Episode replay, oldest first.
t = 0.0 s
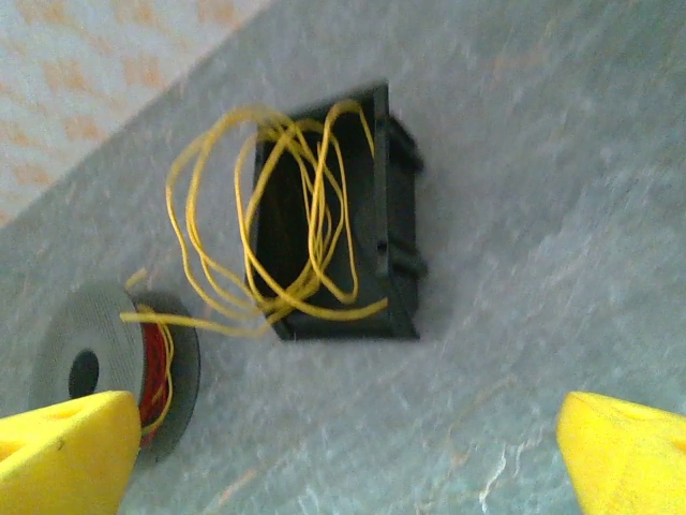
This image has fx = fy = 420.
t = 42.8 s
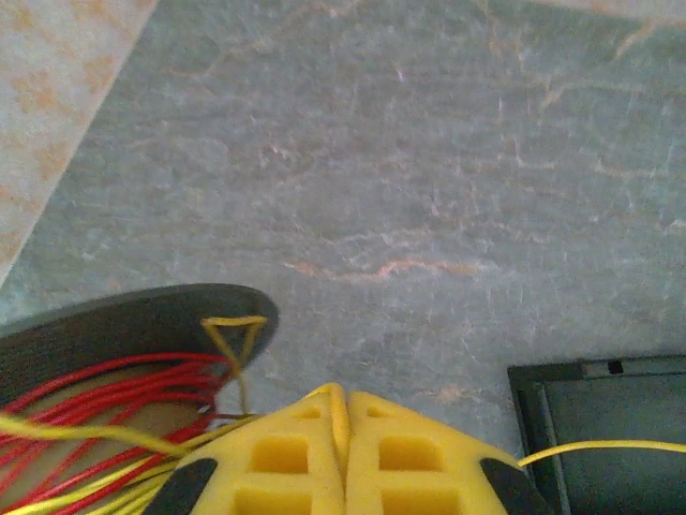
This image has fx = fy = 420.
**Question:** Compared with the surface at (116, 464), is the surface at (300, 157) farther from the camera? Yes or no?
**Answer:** Yes.

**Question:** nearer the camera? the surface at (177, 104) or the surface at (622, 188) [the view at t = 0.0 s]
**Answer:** Should be the surface at (622, 188).

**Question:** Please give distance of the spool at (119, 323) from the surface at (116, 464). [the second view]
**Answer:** About 4.9cm apart.

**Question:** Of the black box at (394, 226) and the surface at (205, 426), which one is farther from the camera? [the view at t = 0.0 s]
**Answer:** I'd go with the surface at (205, 426).

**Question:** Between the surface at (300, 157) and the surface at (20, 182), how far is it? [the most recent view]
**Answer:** Somewhere around 43.2cm.

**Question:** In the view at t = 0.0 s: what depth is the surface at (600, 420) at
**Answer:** About 7.9cm from the camera.

